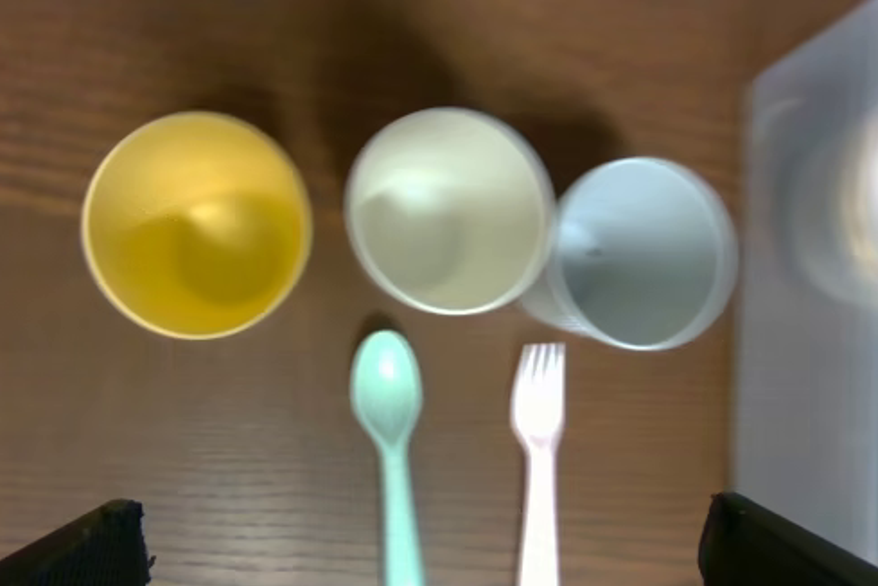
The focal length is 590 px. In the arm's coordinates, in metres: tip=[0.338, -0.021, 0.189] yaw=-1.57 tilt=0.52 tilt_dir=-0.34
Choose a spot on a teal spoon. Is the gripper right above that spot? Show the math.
Teal spoon: pixel (385, 371)
Going straight down, the gripper lands at: (332, 402)
Error right in the picture ≈ 0.024 m
Error up in the picture ≈ 0.016 m
Picture right, in the arm's axes = (cos(yaw), sin(yaw)) = (cos(-1.57), sin(-1.57)) = (0.001, -1.000)
Picture up, in the arm's axes = (-sin(yaw), cos(yaw)) = (1.000, 0.001)
Move = error right × picture right + error up × picture up = 0.024 × (0.001, -1.000) + 0.016 × (1.000, 0.001) = (0.016, -0.024) m
Target = tip + move = (0.338, -0.021) + (0.016, -0.024) = (0.354, -0.045) m
Distance to move = √(0.016² + (-0.024)²) = 0.029 m
Lined up (within 0.02 m)? 0.029 ≥ 0.02, so no
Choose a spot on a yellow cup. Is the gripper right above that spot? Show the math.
Yellow cup: pixel (198, 214)
Going straight down, the gripper lands at: (332, 402)
Error right in the picture ≈ -0.066 m
Error up in the picture ≈ 0.089 m
Picture right, in the arm's axes = (cos(yaw), sin(yaw)) = (cos(-1.57), sin(-1.57)) = (0.001, -1.000)
Picture up, in the arm's axes = (-sin(yaw), cos(yaw)) = (1.000, 0.001)
Move = error right × picture right + error up × picture up = -0.066 × (0.001, -1.000) + 0.089 × (1.000, 0.001) = (0.089, 0.066) m
Target = tip + move = (0.338, -0.021) + (0.089, 0.066) = (0.427, 0.045) m
Distance to move = √(0.089² + 0.066²) = 0.111 m
Lined up (within 0.02 m)? 0.111 ≥ 0.02, so no
